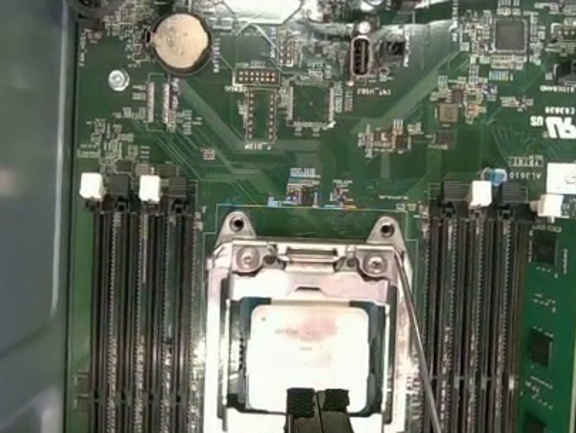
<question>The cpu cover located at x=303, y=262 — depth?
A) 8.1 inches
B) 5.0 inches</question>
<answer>A</answer>
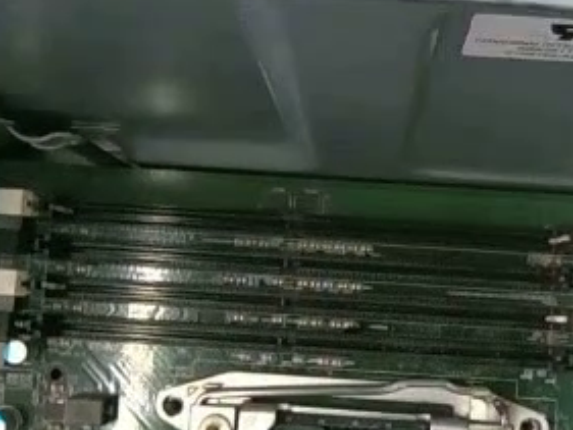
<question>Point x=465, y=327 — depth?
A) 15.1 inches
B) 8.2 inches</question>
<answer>B</answer>
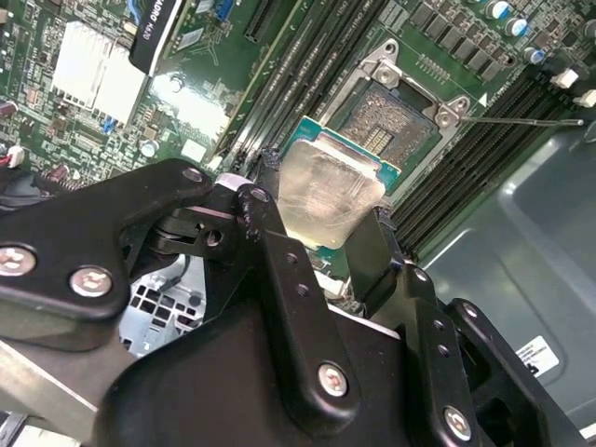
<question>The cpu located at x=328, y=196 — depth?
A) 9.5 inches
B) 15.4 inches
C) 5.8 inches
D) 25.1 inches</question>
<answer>C</answer>
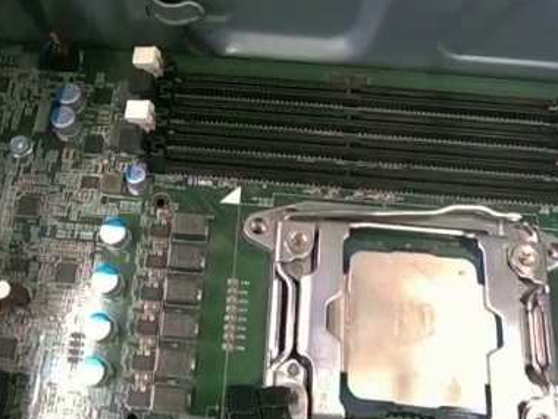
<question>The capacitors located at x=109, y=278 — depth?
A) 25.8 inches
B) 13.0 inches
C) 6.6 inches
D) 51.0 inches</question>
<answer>C</answer>
